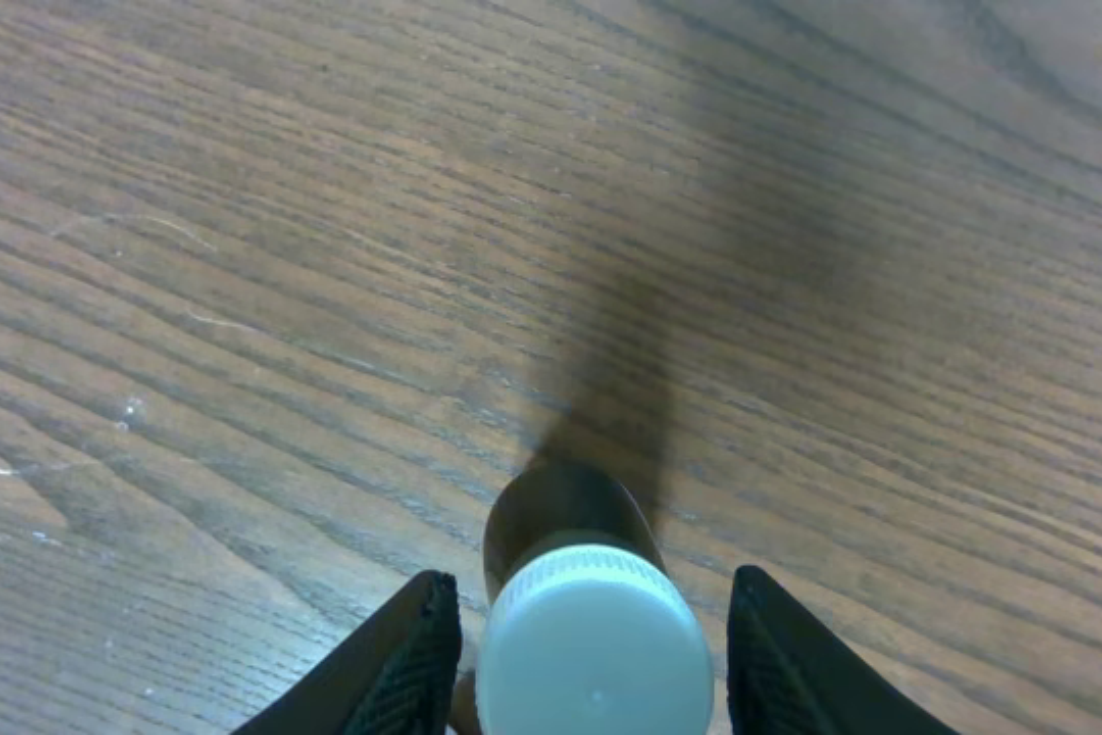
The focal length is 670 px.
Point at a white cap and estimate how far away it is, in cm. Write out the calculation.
Location: (596, 660)
Edge pixels: (484, 639), (703, 639)
Apparent size = 703 - 484 = 219 px
Real size ~ 2.6 cm
Depth = focal length * real size / apparent size = 670 * 2.6 / 219 = 8.0 cm
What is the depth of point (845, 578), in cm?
19.1
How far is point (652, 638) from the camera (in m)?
0.078
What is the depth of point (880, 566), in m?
0.192
